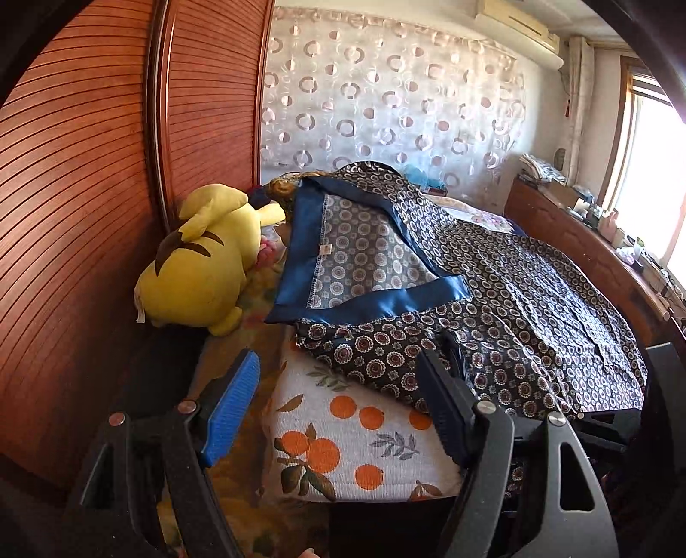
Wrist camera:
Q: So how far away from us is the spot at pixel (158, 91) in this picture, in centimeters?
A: 38 cm
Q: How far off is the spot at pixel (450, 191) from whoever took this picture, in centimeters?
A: 214 cm
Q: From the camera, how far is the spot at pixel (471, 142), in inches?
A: 73 in
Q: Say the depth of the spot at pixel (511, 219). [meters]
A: 2.07 m
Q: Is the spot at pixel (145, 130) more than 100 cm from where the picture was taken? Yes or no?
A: No
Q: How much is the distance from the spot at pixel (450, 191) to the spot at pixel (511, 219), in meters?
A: 0.65 m
